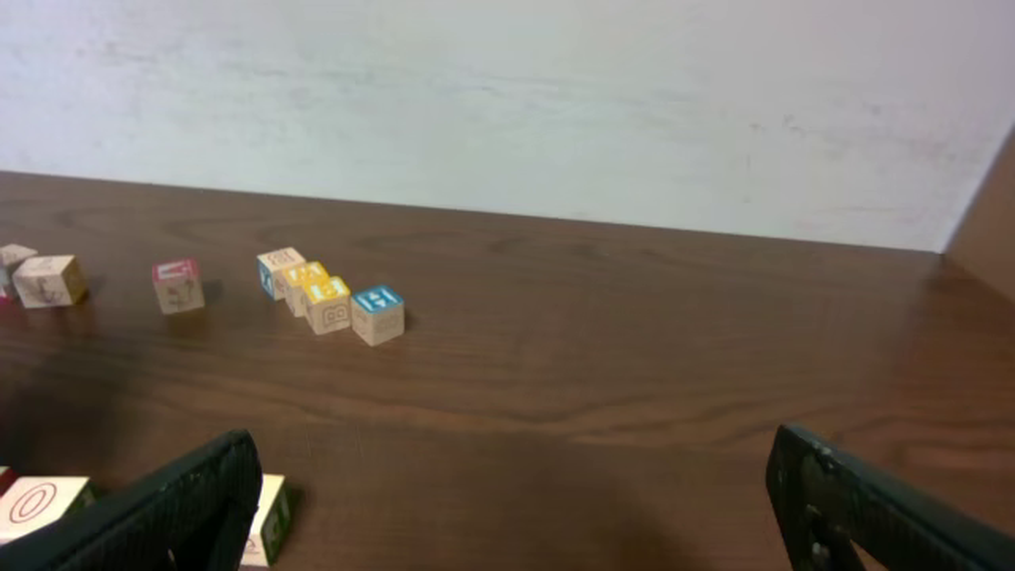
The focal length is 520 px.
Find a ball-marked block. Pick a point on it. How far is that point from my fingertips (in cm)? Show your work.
Where the fingertips would meet: pixel (501, 472), depth ≈ 9.5 cm
Ball-marked block: pixel (283, 259), depth ≈ 42.3 cm
Ahead = object depth − fingertip depth = 42.3 − 9.5 = 32.8 cm
Right of the fingertips ≈ -18.1 cm
Down from the fingertips ≈ -5.5 cm
Total distance = √(ahead² + right² + down²) = √(32.8² + (-18.1)² + (-5.5)²) = 37.9 cm
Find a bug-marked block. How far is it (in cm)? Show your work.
Pixel: (378, 306)
Edges: (378, 286), (378, 343)
Apparent size = 343 − 286 = 57 px
Physical size ≈ 4.3 cm
Depth = focal length × physical size ÷ apparent size = 520 × 4.3 ÷ 57 = 39.2 cm
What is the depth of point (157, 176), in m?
0.602
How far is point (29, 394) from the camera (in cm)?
31.4
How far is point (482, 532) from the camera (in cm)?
26.4
